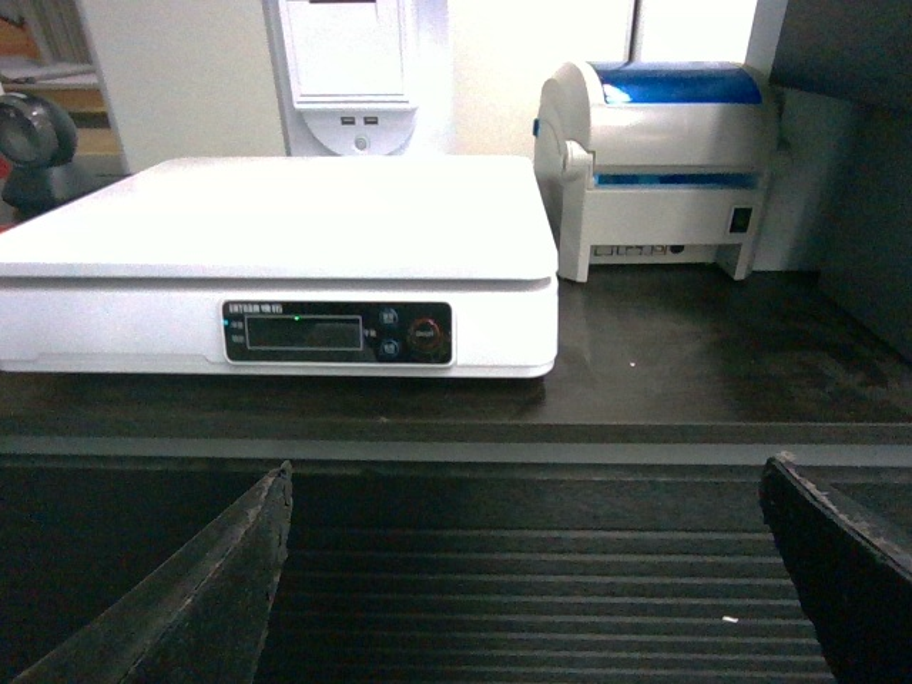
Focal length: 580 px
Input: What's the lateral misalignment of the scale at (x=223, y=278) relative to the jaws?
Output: 15.3 cm to the left
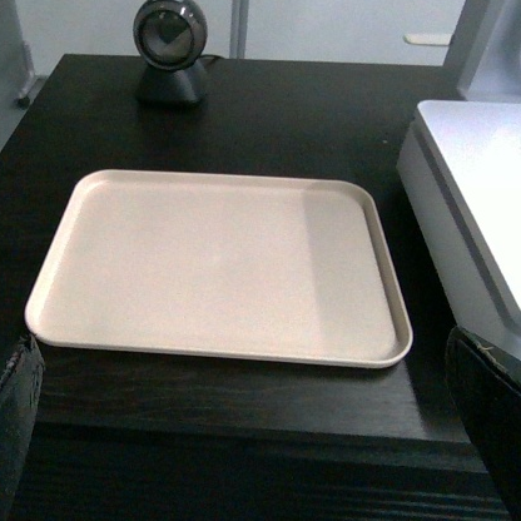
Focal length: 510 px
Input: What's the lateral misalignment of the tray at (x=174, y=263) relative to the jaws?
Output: 2.7 cm to the left
